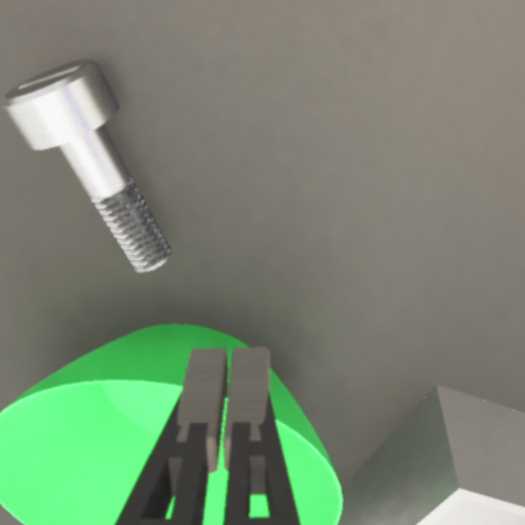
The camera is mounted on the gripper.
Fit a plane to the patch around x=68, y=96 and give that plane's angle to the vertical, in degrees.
about 49 degrees

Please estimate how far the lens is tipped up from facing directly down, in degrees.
about 39 degrees

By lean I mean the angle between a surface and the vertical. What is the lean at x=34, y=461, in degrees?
about 27 degrees

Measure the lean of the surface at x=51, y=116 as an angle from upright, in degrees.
about 76 degrees

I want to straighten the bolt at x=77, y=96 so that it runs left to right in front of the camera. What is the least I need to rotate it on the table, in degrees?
about 71 degrees

